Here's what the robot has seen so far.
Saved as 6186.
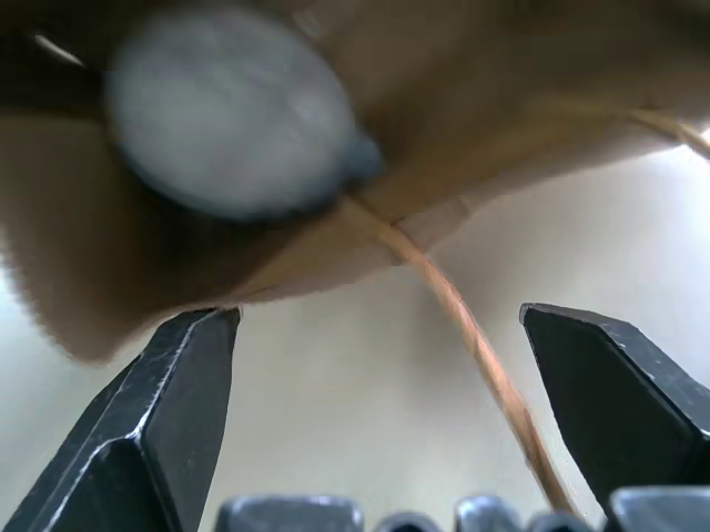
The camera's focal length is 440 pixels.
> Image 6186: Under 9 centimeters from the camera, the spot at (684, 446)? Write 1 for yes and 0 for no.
1
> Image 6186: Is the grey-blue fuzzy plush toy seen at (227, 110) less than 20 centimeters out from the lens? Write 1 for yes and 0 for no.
1
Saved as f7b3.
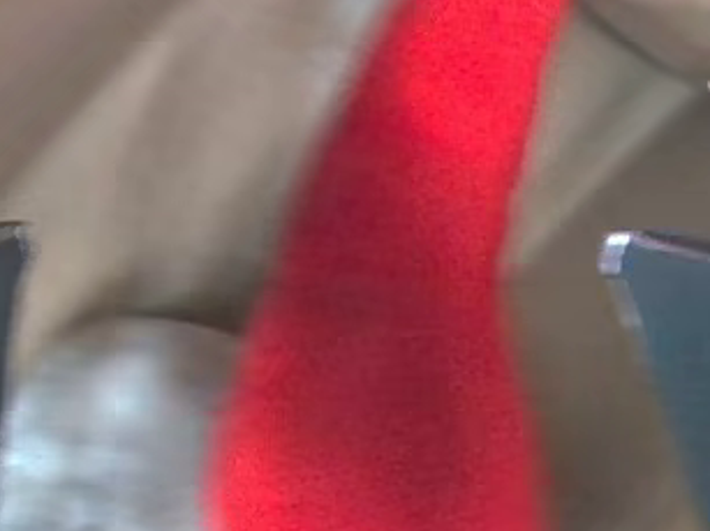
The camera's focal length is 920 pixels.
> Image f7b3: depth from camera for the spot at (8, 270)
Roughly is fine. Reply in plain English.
Relative to the camera, the spot at (8, 270) sits at a depth of 9 centimeters.
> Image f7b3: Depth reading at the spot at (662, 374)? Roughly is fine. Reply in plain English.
The distance from the camera to the spot at (662, 374) comes out to 10 centimeters.
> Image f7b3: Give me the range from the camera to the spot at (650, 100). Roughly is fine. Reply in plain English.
The spot at (650, 100) is at a depth of 20 centimeters.
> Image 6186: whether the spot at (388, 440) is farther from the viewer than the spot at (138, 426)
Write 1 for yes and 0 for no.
1
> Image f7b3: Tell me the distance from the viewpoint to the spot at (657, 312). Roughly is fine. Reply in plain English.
The distance from the camera to the spot at (657, 312) comes out to 10 centimeters.
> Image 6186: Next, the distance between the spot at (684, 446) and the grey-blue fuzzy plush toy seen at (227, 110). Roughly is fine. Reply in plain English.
The distance from the spot at (684, 446) to the grey-blue fuzzy plush toy seen at (227, 110) is 12 centimeters.
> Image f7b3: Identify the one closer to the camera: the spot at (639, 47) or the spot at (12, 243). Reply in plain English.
Of the spot at (639, 47) and the spot at (12, 243), nearest the camera position is the spot at (12, 243).
